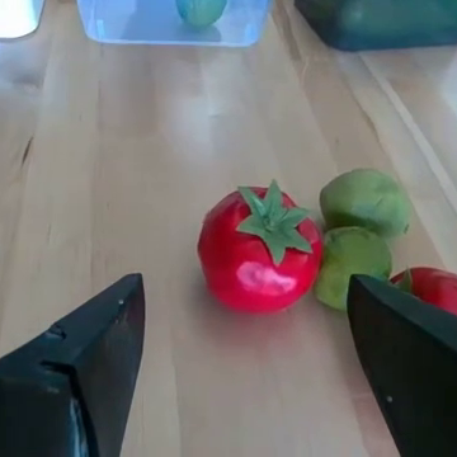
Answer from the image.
Question: How far is the fingertip position from the green fruit located at (x=363, y=198) (cm)?
Answer: Looks like 18.4 cm.

Question: I need the distance between the fingertips and the tomato located at (x=262, y=239). [cm]
Answer: 9.8 cm, roughly.

